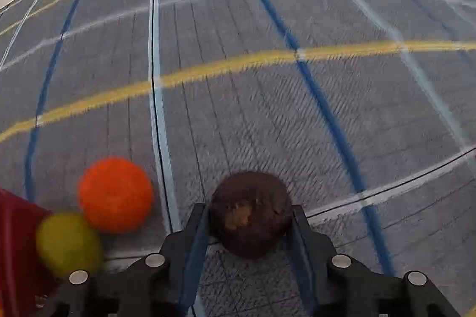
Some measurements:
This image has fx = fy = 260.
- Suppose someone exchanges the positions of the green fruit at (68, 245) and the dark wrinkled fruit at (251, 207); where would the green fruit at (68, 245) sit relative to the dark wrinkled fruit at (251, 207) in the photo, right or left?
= right
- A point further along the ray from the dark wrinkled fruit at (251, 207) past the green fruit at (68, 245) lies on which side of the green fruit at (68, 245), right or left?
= left
